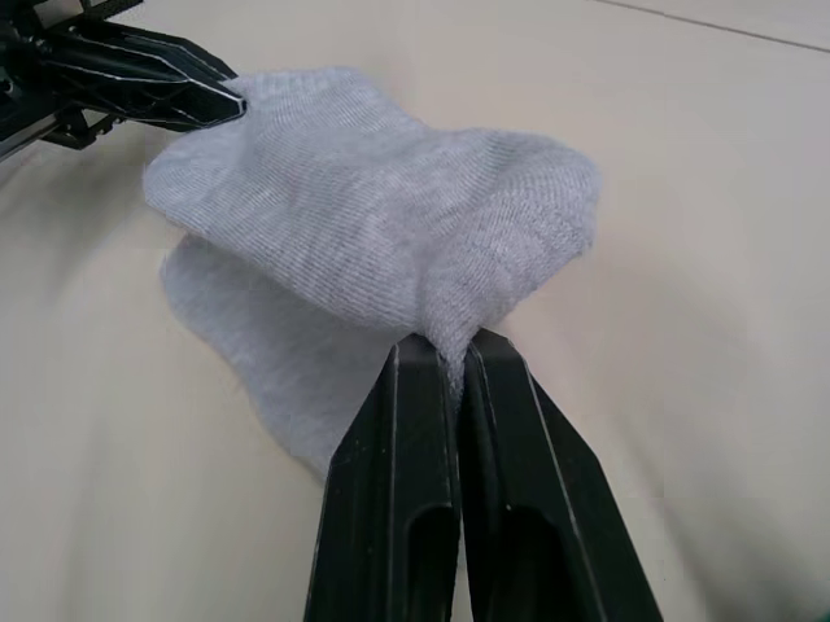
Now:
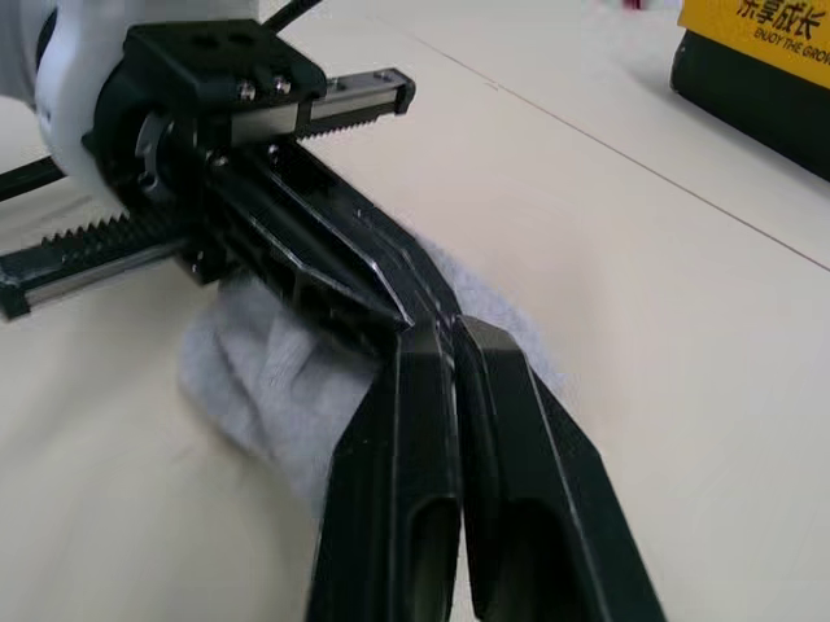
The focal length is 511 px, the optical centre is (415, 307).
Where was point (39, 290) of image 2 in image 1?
moved
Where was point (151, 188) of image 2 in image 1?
moved
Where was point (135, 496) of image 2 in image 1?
[219, 428]
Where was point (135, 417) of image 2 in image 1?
[196, 374]
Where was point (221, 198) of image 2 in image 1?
moved
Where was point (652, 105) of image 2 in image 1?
out of view
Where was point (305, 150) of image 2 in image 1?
moved
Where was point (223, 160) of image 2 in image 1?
moved
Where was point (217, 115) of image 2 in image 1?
moved
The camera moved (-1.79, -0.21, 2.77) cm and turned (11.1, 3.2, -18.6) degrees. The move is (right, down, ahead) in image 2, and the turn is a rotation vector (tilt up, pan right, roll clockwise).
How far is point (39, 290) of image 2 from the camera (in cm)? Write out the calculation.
Match in image 1: it moved, so can't triangulate
Depth ≈ 10.0 cm
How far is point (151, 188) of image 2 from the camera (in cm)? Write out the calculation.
Match in image 1: it moved, so can't triangulate
Depth ≈ 12.2 cm
